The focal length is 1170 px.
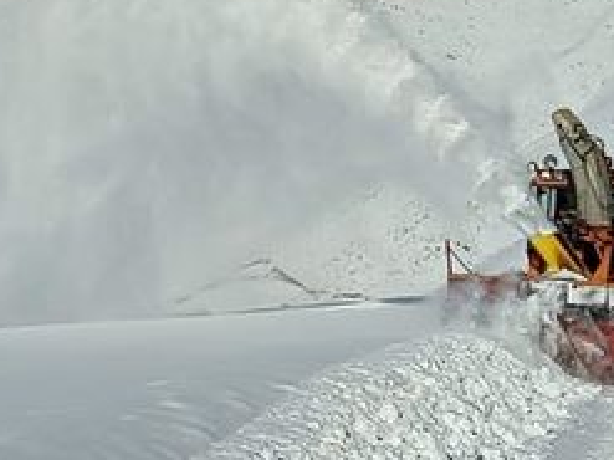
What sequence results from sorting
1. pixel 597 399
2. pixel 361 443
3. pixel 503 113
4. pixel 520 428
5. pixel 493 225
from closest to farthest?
pixel 361 443
pixel 520 428
pixel 597 399
pixel 503 113
pixel 493 225

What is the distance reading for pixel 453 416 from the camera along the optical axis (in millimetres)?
10094

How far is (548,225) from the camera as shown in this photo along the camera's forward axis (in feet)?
49.9

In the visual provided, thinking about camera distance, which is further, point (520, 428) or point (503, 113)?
point (503, 113)

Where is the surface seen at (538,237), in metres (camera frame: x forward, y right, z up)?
(14.91, 2.88, -0.09)

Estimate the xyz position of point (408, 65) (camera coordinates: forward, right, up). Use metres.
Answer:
(16.67, 1.43, 2.31)

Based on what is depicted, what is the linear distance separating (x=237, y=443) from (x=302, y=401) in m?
1.73

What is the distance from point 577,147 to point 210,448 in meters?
8.75

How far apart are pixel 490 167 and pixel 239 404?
7.63 metres

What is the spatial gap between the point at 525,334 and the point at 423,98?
3.76 metres

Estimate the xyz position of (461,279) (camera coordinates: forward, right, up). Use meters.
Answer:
(16.39, 2.12, -0.69)

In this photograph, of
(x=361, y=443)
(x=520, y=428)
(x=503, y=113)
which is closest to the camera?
(x=361, y=443)

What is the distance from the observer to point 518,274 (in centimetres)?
1545

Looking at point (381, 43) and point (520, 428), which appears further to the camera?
point (381, 43)

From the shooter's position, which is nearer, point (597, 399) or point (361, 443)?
point (361, 443)

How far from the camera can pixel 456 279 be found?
1642cm

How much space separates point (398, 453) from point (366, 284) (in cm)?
3456

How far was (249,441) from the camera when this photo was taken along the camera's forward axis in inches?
312

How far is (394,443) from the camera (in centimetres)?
863

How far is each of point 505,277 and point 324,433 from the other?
25.3ft

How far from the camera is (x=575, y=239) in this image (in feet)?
49.8

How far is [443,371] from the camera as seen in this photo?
12.0 m

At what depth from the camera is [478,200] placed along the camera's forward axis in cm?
1611
